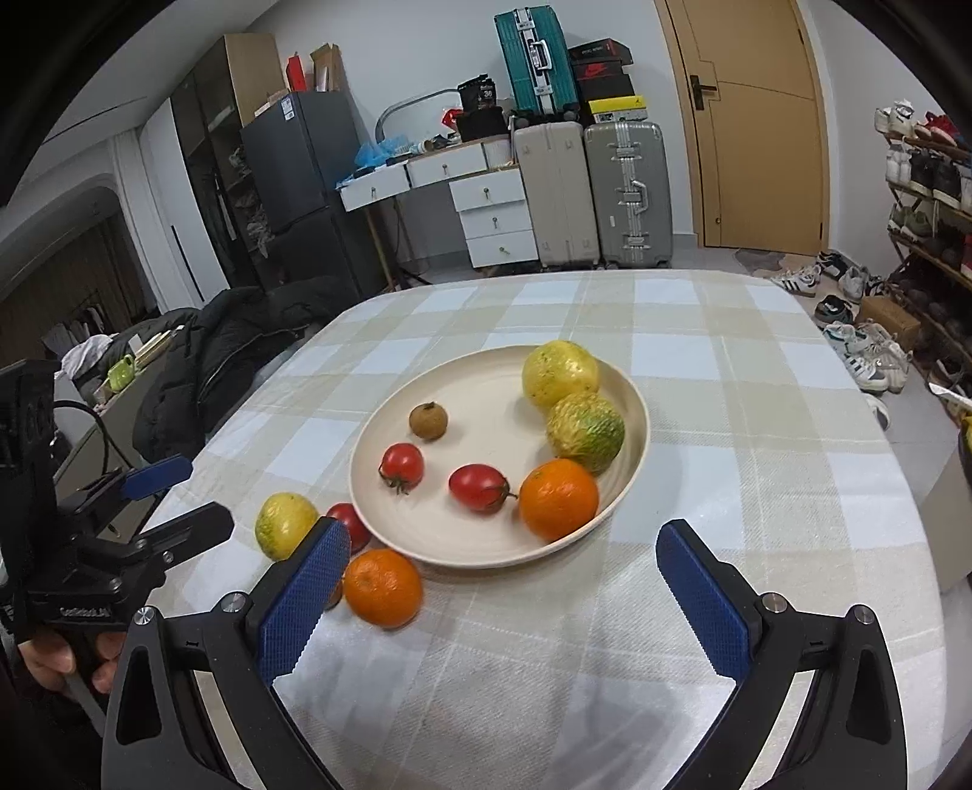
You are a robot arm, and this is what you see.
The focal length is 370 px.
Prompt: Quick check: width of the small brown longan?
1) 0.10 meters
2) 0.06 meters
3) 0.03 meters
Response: 3

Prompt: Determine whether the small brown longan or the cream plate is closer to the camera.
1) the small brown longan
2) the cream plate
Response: 2

